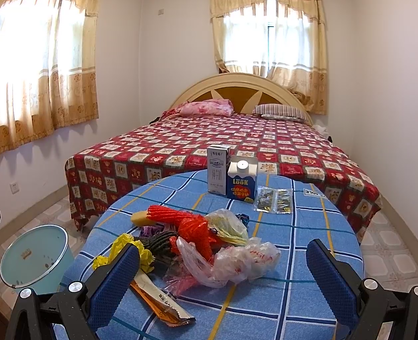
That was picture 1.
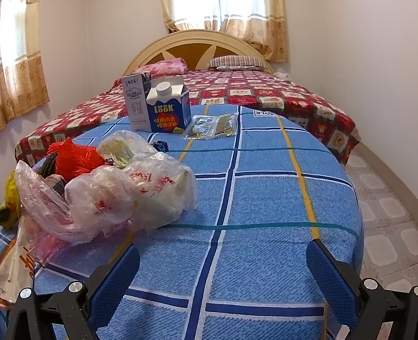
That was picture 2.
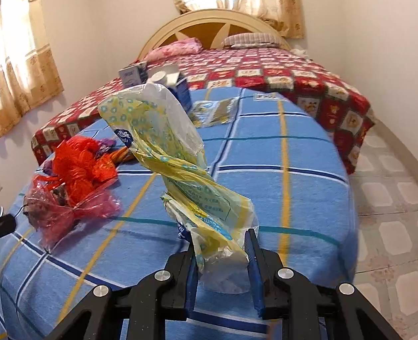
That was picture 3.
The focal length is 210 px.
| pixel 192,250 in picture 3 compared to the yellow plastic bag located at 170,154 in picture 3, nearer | pixel 192,250 in picture 3 |
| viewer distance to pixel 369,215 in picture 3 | 783 millimetres |
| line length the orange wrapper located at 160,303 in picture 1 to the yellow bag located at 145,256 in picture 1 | 84 millimetres |
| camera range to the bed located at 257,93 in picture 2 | 686 millimetres |
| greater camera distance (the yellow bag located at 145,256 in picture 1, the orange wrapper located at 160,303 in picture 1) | the yellow bag |
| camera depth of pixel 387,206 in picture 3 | 790 millimetres |
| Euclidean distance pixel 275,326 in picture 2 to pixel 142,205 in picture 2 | 126 millimetres |
